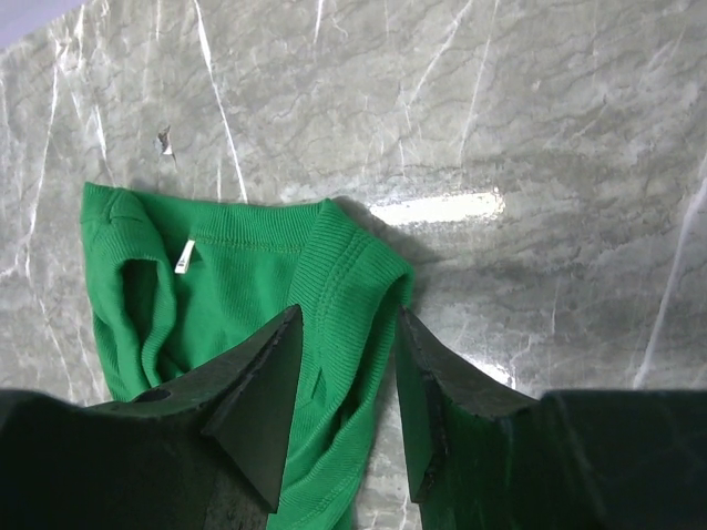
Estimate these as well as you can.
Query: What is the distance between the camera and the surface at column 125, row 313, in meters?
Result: 0.242 meters
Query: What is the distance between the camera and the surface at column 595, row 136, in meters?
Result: 0.143 meters
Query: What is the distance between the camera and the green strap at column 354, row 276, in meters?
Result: 0.172 meters
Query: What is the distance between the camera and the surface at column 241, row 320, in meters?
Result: 0.222 meters
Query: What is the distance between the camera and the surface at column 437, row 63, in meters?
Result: 0.164 meters
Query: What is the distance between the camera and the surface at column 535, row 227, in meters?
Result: 0.158 meters
